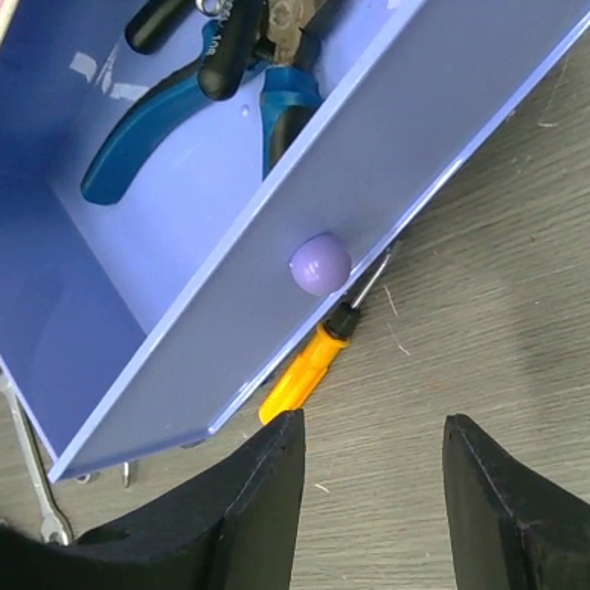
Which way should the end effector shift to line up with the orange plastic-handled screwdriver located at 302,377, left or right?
Left, judging by the image.
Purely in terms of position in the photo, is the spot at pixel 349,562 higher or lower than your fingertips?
In the photo, the spot at pixel 349,562 appears lower than the fingertips.
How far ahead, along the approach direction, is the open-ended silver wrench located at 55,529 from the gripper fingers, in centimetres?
10.9 centimetres ahead.
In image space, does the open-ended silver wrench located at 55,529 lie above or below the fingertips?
In the image, the open-ended silver wrench located at 55,529 is below the fingertips.
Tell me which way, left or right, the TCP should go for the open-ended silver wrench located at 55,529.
Left for the open-ended silver wrench located at 55,529.
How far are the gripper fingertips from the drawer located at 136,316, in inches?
6.9 inches.
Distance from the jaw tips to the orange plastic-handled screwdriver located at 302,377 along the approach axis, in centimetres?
Around 11.3 centimetres forward.
